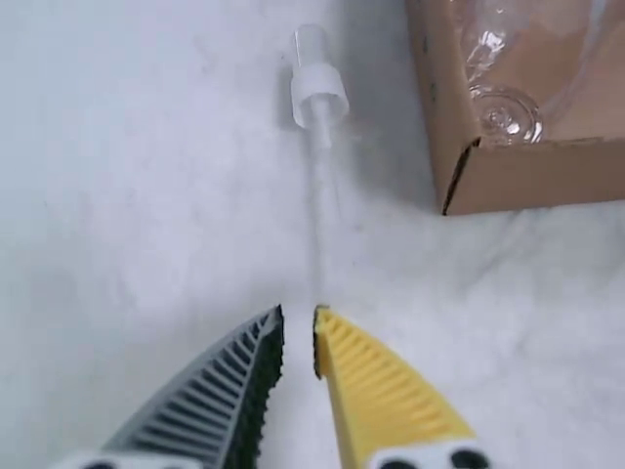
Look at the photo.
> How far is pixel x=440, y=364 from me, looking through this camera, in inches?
6.2
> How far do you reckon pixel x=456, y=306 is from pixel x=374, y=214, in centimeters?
4.6
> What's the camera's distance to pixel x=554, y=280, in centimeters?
16.6
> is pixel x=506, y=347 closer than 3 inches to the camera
No.
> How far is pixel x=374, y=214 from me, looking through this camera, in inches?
6.9
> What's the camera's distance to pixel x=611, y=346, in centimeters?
15.3
